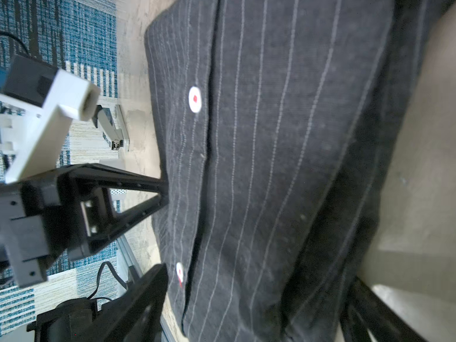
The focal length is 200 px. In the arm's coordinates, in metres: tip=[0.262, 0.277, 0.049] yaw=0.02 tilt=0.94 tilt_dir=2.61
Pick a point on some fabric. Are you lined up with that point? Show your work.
Fabric: pixel (301, 63)
Where the gripper would land if it went straight down: (292, 252)
Error right in the picture ~ 0.030 m
Error up in the picture ~ 0.083 m
Picture right, in the arm's axes = (cos(yaw), sin(yaw)) = (cos(0.02), sin(0.02)) = (1.000, 0.020)
Picture up, in the arm's axes = (-sin(yaw), cos(yaw)) = (-0.020, 1.000)
Move = error right * picture right + error up * picture up = 0.030 * (1.000, 0.020) + 0.083 * (-0.020, 1.000) = (0.028, 0.084) m
Goal = tip + move = (0.262, 0.277) + (0.028, 0.084) = (0.290, 0.361) m
Length of the move = sqrt(0.028**2 + 0.084**2) = 0.089 m
Lined up (within 0.02 m)? 0.089 >= 0.02, so no
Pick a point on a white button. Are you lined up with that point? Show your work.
White button: pixel (195, 98)
Where the gripper would land if it went straight down: (292, 252)
Error right in the picture ~ -0.040 m
Error up in the picture ~ 0.086 m
Picture right, in the arm's axes = (cos(yaw), sin(yaw)) = (cos(0.02), sin(0.02)) = (1.000, 0.020)
Picture up, in the arm's axes = (-sin(yaw), cos(yaw)) = (-0.020, 1.000)
Move = error right * picture right + error up * picture up = -0.040 * (1.000, 0.020) + 0.086 * (-0.020, 1.000) = (-0.042, 0.085) m
Goal = tip + move = (0.262, 0.277) + (-0.042, 0.085) = (0.220, 0.362) m
Length of the move = sqrt((-0.042)**2 + 0.085**2) = 0.095 m
Lined up (within 0.02 m)? 0.095 >= 0.02, so no
